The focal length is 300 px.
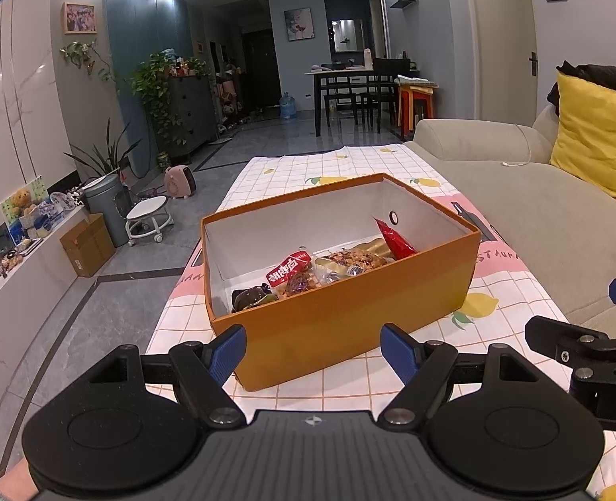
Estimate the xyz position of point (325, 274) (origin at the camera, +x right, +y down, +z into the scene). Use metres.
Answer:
(0.022, 0.030, 0.376)

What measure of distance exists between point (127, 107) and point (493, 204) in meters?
2.767

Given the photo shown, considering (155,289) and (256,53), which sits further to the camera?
(256,53)

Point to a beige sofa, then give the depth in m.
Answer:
(511, 200), 0.589 m

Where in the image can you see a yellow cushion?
(591, 131)

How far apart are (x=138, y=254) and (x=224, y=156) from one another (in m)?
1.813

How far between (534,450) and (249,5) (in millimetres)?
6066

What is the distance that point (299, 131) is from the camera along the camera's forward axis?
3.486 metres

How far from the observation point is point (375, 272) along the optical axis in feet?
0.838

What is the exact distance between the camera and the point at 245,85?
502.4 centimetres

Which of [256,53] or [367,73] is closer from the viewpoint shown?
[367,73]

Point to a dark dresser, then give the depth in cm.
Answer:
(191, 108), 284.4 cm

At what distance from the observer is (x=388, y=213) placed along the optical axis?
1.569ft

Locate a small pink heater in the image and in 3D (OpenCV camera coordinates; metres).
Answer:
(180, 182), at (-0.882, -0.474, 1.901)

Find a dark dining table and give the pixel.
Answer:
[317,98]

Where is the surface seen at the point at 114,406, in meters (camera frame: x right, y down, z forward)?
(-0.047, 0.037, 0.054)

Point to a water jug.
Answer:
(289, 104)

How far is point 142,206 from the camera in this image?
1.471m

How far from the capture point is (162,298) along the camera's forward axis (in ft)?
3.496

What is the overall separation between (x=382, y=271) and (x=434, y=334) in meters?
0.134

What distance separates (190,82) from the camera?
9.082 ft

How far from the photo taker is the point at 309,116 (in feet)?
13.704
